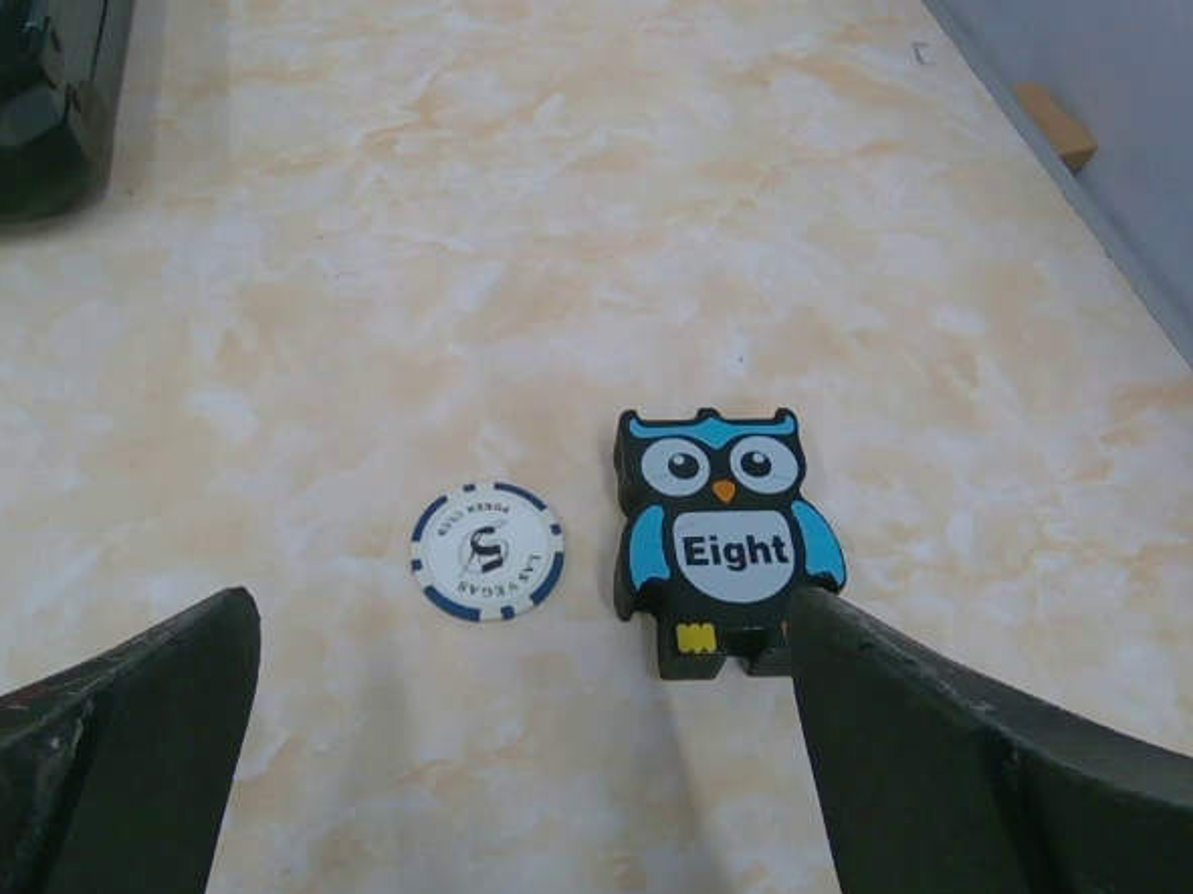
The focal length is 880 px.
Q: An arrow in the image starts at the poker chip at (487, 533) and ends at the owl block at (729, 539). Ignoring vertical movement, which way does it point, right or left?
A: right
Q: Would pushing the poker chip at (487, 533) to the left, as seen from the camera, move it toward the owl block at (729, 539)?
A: no
